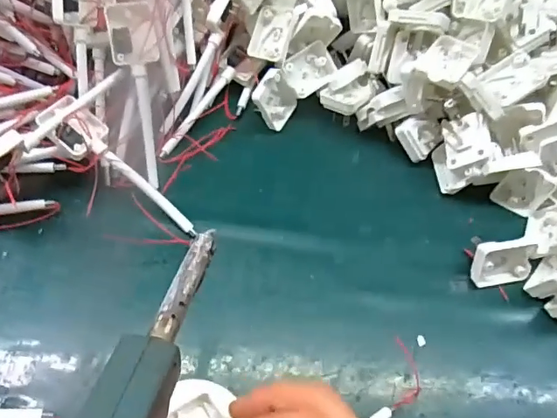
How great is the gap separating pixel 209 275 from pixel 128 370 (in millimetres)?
189

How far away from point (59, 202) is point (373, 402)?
292mm

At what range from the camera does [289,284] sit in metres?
0.394

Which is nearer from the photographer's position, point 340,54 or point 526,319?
point 526,319

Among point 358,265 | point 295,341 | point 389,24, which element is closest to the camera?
point 295,341

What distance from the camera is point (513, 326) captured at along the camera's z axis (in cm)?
40.2

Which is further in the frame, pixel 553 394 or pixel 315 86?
pixel 315 86

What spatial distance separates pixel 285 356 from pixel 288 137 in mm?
204

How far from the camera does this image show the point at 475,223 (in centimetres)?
44.2

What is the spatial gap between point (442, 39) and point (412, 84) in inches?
1.82

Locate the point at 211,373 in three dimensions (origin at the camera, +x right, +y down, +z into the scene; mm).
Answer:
(-48, 117, 349)

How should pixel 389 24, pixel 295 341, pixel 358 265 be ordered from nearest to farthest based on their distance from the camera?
pixel 295 341, pixel 358 265, pixel 389 24

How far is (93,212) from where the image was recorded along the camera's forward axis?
40.5 centimetres

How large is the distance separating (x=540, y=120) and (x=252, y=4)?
0.272 meters

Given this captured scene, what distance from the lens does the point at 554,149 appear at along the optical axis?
0.427m

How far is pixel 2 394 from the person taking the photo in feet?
1.079

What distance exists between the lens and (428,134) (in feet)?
1.506

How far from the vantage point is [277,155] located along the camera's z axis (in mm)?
457

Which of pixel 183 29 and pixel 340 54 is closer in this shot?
pixel 183 29

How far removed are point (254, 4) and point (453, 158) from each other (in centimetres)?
22.9

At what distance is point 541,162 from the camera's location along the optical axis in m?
0.426

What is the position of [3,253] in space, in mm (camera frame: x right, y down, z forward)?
(-219, 35, 387)

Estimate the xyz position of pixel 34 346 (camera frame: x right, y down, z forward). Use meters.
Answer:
(-0.175, 0.099, 0.351)
